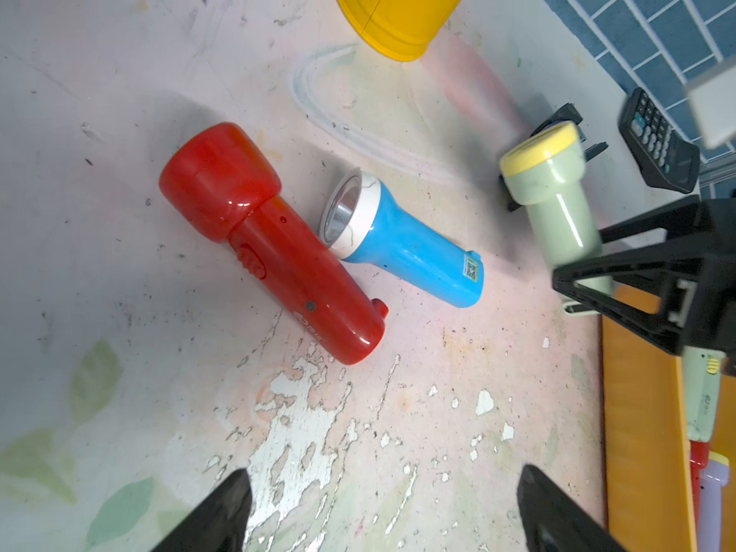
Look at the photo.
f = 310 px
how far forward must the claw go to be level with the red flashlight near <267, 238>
Roughly 8cm ahead of the tips.
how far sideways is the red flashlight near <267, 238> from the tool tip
Best guess: 5cm to the left.
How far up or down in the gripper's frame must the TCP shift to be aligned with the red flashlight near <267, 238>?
It's 4cm up.
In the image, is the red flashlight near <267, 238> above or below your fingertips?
The red flashlight near <267, 238> appears above the fingertips in the image.
